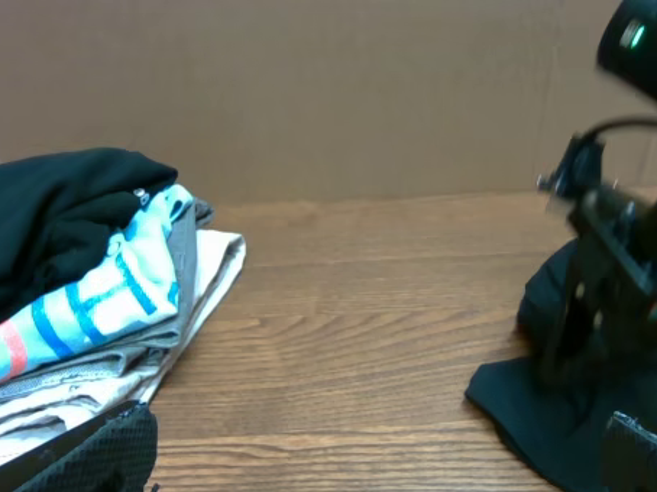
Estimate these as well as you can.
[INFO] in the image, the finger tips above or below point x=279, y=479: Above.
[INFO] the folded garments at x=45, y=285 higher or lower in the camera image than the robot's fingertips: Higher.
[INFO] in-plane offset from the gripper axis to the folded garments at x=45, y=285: Left: 22.8cm / down: 8.0cm.
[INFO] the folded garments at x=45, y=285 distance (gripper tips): 31.6cm.
